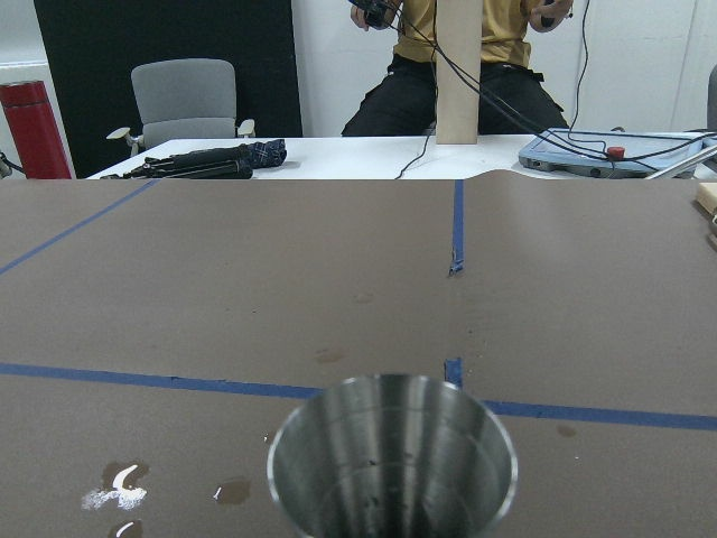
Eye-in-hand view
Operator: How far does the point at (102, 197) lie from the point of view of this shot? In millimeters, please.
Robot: 646 mm
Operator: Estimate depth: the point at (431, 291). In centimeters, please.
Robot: 39.3 cm
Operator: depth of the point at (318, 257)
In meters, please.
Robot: 0.458 m
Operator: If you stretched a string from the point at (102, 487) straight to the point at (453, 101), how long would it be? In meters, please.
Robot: 1.082 m
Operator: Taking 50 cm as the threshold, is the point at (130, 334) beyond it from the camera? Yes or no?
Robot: no
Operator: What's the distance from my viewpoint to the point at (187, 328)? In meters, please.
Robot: 0.365 m
